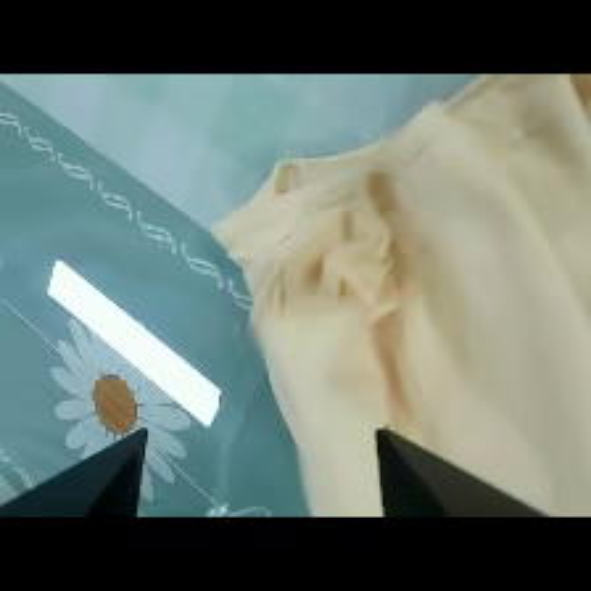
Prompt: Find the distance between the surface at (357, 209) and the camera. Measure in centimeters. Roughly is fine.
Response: 27

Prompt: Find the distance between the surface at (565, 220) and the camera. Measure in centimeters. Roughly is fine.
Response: 23

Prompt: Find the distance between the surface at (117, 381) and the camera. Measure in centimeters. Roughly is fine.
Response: 39

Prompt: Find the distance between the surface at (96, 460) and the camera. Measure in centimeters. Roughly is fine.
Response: 16

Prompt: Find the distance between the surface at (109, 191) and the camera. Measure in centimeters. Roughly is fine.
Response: 37

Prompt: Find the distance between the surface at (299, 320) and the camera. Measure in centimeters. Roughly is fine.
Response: 28

